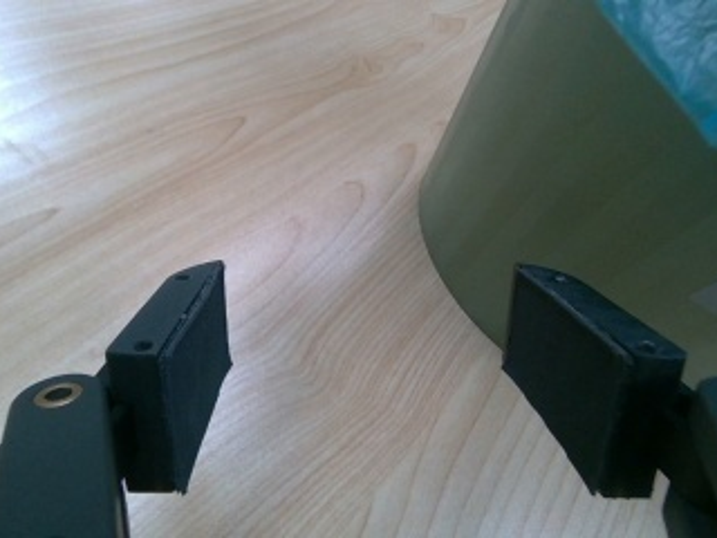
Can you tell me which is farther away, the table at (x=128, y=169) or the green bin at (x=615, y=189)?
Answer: the table
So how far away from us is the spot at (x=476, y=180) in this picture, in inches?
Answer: 7.4 in
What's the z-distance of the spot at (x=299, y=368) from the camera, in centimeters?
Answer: 17.3 cm
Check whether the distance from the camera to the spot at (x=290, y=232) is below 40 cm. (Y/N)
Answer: Y
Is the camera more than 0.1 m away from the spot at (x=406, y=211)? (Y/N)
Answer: Y
